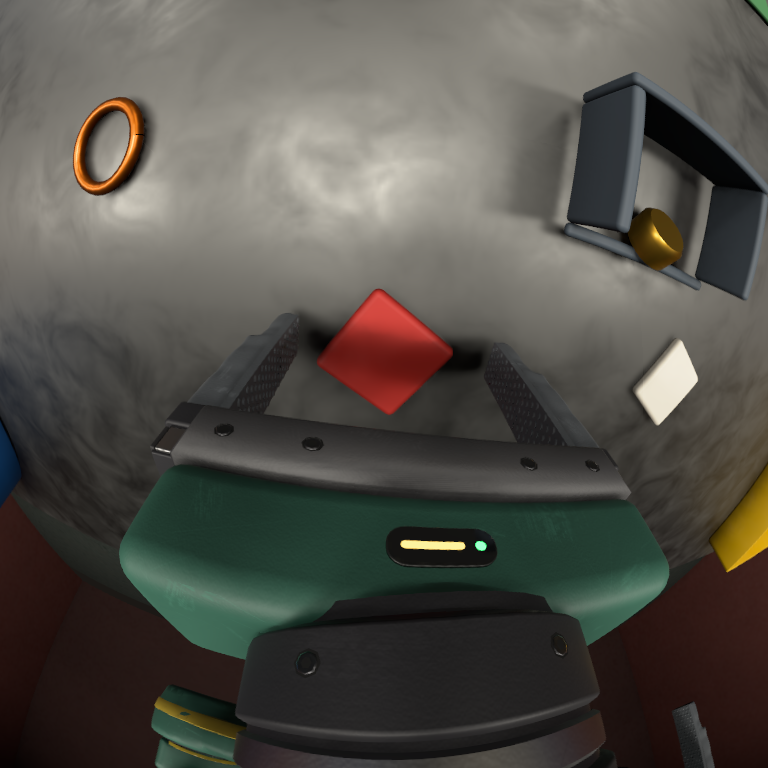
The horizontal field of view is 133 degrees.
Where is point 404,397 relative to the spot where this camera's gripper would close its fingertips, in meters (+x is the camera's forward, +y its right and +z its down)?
(0.019, 0.006, 0.030)

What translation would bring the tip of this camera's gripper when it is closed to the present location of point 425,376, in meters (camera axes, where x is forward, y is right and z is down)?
(0.011, 0.018, 0.017)

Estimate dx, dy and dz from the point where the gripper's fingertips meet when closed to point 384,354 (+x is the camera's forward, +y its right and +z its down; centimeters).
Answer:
(0.4, -0.6, 0.4)

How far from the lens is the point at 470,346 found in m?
0.196

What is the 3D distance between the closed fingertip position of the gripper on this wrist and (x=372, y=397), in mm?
38

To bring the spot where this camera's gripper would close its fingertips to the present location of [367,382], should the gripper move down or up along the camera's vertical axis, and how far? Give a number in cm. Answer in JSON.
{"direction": "down", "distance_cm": 2.0}

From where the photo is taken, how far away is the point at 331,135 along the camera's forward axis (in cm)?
13.6

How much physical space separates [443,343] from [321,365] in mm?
73

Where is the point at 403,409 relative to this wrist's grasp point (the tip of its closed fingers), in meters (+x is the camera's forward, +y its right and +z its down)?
(0.035, 0.006, 0.038)

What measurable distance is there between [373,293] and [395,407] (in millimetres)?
73

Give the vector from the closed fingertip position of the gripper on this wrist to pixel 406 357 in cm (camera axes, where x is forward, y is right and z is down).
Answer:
(0.5, 0.6, 0.6)

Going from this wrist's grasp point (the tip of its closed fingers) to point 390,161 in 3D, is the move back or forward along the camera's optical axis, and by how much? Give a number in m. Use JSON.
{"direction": "back", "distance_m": 0.040}

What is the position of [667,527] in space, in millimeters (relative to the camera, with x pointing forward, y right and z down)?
(327, 418, 212)

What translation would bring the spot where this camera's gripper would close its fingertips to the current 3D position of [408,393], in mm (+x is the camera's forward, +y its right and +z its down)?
(17, 8, 27)

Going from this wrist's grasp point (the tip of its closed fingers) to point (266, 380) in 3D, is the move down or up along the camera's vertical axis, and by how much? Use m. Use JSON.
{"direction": "down", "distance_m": 0.020}

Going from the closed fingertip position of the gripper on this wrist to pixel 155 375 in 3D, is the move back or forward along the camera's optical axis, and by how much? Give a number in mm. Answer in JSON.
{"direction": "forward", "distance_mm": 24}

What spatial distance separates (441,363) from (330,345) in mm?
65

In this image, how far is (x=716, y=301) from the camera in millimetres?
168

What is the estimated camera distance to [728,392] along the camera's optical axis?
0.693 ft

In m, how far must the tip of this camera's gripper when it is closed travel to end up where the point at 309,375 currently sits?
0.061
